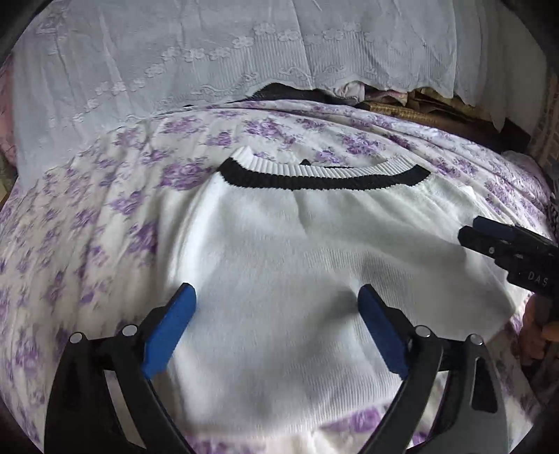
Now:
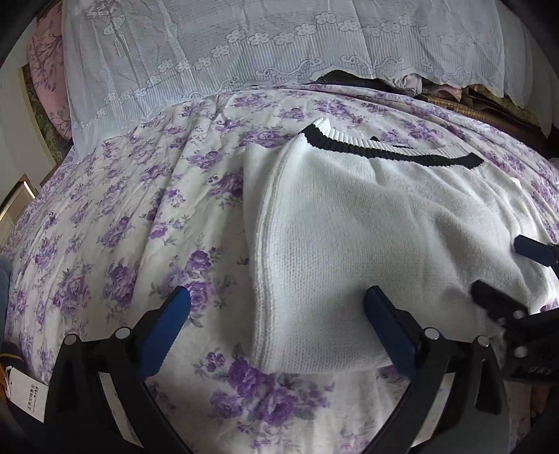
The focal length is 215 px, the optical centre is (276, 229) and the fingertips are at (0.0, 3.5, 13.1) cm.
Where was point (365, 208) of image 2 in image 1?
[277, 268]
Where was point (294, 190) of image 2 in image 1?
[202, 251]
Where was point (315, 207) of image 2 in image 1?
[223, 272]
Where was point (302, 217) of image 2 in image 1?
[209, 285]
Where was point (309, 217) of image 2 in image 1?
[216, 285]
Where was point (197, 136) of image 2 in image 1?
[122, 174]
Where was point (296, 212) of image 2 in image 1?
[204, 279]
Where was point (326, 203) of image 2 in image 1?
[233, 266]
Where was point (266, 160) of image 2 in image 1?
[178, 210]
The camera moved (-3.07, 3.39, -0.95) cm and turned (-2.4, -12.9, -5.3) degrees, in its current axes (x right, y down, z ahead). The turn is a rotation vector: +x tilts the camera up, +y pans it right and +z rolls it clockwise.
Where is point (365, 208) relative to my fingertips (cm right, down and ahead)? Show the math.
Same point in image 1: (277, 268)
Lens distortion: small
With the camera's turn undone = (277, 268) rotated by (2.4, 12.9, 5.3) degrees = (323, 262)
Disparity in y = 262 - 208 = 54 px
Pixels from centre = 262 - 229 = 33 px
Depth = (focal length * move down - pixels from centre * move ahead) / disparity = (215 * 3.39 - 33 * (-0.95)) / 54 = (728.85 - (-31.35)) / 54 = 760.2 / 54 = 14.1 cm
Right of the camera ≈ 6.2 cm
Down from the camera ≈ -1.5 cm
Offset = (right, down, depth) - fingertips = (6.2, -1.5, 14.1) - (0.0, 3.5, 13.1) = (6.2, -5.0, 1.0) cm
Is that point where the fingertips would close? no
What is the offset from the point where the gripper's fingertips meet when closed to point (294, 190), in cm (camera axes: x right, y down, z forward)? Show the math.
Same point in image 1: (202, 251)
Lens distortion: small
With the camera's turn undone = (202, 251) rotated by (2.4, 12.9, 5.3) degrees = (252, 237)
Disparity in y = 237 - 190 = 47 px
Pixels from centre = 237 - 229 = 8 px
Depth = (focal length * move down - pixels from centre * move ahead) / disparity = (215 * 3.39 - 8 * (-0.95)) / 47 = (728.85 - (-7.6)) / 47 = 736.45 / 47 = 15.7 cm
Right of the camera = (x - centre x) * depth / focal length = (294 - 276) * 15.7 / 215 = 1.3 cm
Down from the camera = (y - centre y) * depth / focal length = (190 - 229) * 15.7 / 215 = -2.8 cm
Offset = (right, down, depth) - fingertips = (1.3, -2.8, 15.7) - (0.0, 3.5, 13.1) = (1.3, -6.3, 2.6) cm
Is that point where the fingertips would close? no
